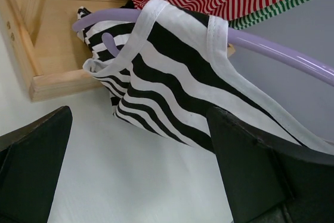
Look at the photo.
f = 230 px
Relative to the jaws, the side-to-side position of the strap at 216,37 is 2 inches to the right.
